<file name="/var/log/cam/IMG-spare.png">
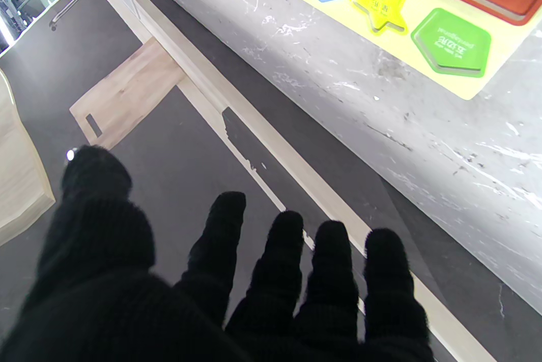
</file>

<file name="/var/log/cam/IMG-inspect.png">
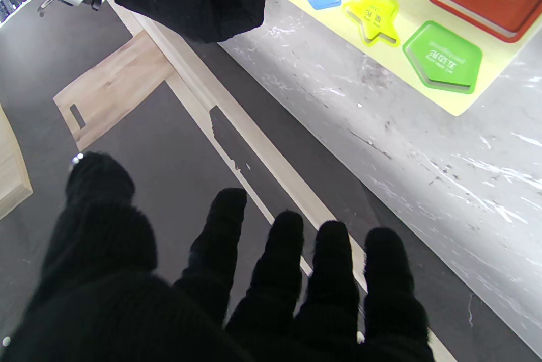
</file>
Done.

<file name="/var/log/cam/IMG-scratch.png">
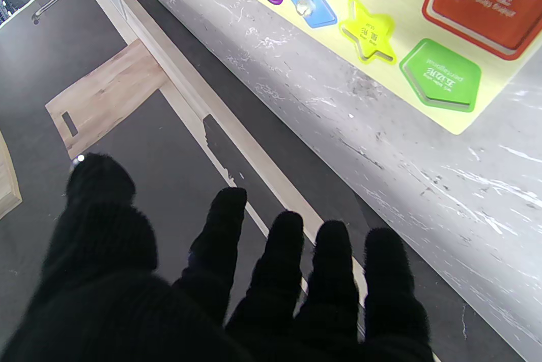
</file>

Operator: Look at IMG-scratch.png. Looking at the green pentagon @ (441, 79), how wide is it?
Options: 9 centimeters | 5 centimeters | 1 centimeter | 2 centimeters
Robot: 5 centimeters
